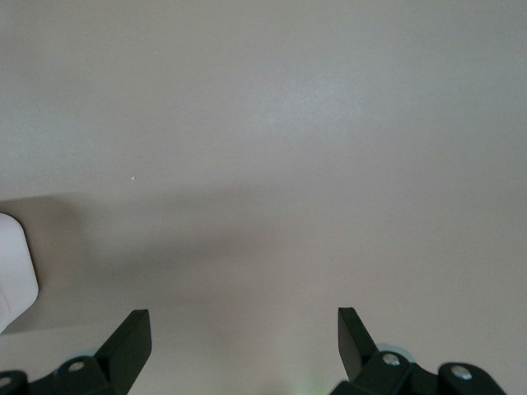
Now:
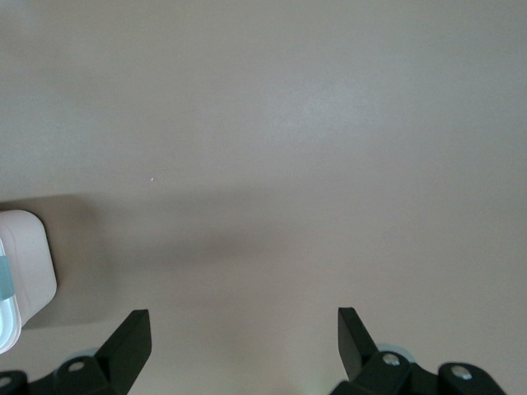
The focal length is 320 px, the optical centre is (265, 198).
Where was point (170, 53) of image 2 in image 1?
[147, 50]
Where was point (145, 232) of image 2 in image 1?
[128, 232]
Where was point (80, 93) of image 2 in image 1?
[56, 92]
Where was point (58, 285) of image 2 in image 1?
[40, 289]
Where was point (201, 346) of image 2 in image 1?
[188, 344]
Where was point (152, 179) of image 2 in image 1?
[134, 178]
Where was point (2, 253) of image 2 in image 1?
out of view
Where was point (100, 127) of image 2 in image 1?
[79, 127]
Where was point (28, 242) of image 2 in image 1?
[6, 245]
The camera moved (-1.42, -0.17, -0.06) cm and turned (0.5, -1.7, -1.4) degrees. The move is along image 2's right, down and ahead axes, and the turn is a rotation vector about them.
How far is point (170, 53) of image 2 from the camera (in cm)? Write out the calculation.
In image 1: (147, 50)
Lens distortion: small
With the camera's turn undone = (147, 50) rotated by (-0.5, 1.7, 1.4) degrees = (162, 52)
Parallax in x = 162 - 170 = -8 px, too small to triangulate
Depth by eye: about 56.2 cm
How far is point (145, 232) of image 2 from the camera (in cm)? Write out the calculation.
In image 1: (128, 232)
Lens distortion: small
With the camera's turn undone = (128, 232) rotated by (-0.5, 1.7, 1.4) degrees = (138, 231)
Parallax in x = 138 - 145 = -7 px, too small to triangulate
Depth by eye: about 61.9 cm
